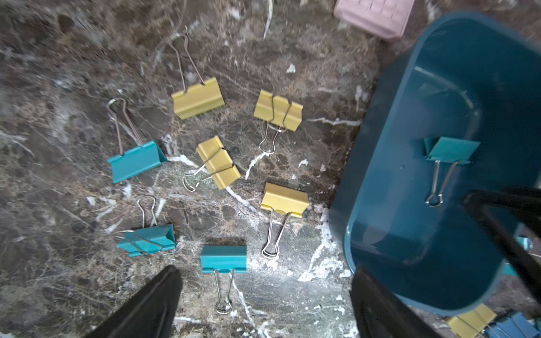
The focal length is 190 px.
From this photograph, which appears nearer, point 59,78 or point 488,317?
point 59,78

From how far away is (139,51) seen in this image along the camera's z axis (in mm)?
202

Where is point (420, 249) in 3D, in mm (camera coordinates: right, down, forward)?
(198, 95, 238)

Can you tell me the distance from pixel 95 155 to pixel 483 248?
42.0 cm

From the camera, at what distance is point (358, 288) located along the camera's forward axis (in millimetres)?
91

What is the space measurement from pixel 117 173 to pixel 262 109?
0.526 ft

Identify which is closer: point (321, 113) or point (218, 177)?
point (218, 177)

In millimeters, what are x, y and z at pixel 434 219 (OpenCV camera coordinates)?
(215, 60, 238)

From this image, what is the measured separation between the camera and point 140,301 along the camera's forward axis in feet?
0.22

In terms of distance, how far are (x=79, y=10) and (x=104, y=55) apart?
0.05 meters

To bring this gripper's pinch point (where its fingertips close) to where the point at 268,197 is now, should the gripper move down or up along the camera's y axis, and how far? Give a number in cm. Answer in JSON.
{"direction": "up", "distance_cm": 2.1}

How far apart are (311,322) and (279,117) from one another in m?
0.24

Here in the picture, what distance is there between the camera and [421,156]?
232 millimetres

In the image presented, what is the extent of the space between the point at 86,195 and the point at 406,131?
14.73 inches

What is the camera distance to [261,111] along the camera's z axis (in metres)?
0.20

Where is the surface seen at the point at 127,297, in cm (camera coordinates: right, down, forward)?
(-15.8, 14.0, 21.9)

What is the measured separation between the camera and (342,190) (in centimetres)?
20.4

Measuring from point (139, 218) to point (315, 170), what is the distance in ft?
0.69

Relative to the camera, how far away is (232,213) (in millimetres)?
222

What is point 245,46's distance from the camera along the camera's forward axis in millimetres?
210

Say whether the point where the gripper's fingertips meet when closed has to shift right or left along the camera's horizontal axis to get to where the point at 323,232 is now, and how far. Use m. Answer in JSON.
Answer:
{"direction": "right", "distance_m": 0.073}

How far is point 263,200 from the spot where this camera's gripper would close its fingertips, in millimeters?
121

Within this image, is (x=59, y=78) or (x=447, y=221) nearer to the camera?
(x=59, y=78)

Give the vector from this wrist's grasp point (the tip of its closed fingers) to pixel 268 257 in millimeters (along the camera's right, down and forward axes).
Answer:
(5, 49, 131)

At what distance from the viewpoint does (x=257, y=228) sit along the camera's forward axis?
0.23 meters
